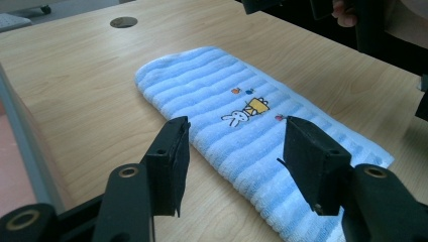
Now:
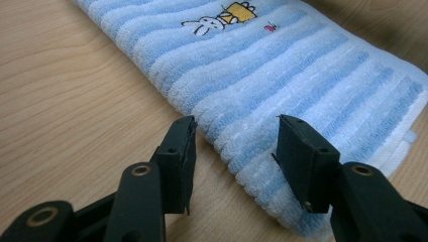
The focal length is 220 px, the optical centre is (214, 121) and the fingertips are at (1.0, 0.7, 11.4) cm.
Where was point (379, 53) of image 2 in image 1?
[353, 135]
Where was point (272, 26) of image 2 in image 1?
[280, 116]
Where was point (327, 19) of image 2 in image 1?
[317, 109]
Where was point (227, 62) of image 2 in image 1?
[253, 145]
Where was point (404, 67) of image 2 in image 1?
[369, 145]
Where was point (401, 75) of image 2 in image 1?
[367, 151]
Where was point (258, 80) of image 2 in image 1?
[274, 157]
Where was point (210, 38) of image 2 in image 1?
[240, 128]
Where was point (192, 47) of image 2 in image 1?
[231, 136]
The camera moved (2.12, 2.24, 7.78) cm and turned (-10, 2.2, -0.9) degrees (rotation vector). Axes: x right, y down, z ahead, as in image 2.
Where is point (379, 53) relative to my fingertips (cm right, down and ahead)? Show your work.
In image 1: (353, 135)
Lens distortion: small
With the camera's turn undone = (353, 135) rotated by (10, -2.2, 0.9) degrees = (342, 99)
Shift in y = 99 - 53 = 46 px
Pixels from centre = 99 - 121 = -22 px
Depth = (focal length × move down - pixels from centre × move ahead) / shift = (220 × 2.24 - (-22) × 7.78) / 46 = (492.8 - (-171.16)) / 46 = 663.96 / 46 = 14.4 cm
Right of the camera = (x - centre x) × depth / focal length = (379 - 214) × 14.4 / 220 = 10.8 cm
Down from the camera = (y - centre y) × depth / focal length = (53 - 121) × 14.4 / 220 = -4.5 cm
Offset = (right, down, depth) - fingertips = (10.8, -4.5, 14.4) - (1.0, 0.7, 11.4) = (9.8, -5.2, 3.0) cm
Between the fingers? no
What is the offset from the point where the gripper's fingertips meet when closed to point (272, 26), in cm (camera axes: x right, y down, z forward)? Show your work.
In image 1: (280, 116)
Lens distortion: small
With the camera's turn undone = (280, 116) rotated by (10, -2.2, 0.9) degrees = (272, 78)
Shift in y = 78 - 26 = 52 px
Pixels from centre = 78 - 121 = -43 px
Depth = (focal length × move down - pixels from centre × move ahead) / shift = (220 × 2.24 - (-43) × 7.78) / 52 = (492.8 - (-334.54)) / 52 = 827.34 / 52 = 15.9 cm
Right of the camera = (x - centre x) × depth / focal length = (272 - 214) × 15.9 / 220 = 4.2 cm
Down from the camera = (y - centre y) × depth / focal length = (26 - 121) × 15.9 / 220 = -6.9 cm
Offset = (right, down, depth) - fingertips = (4.2, -6.9, 15.9) - (1.0, 0.7, 11.4) = (3.2, -7.6, 4.5) cm
Between the fingers? no
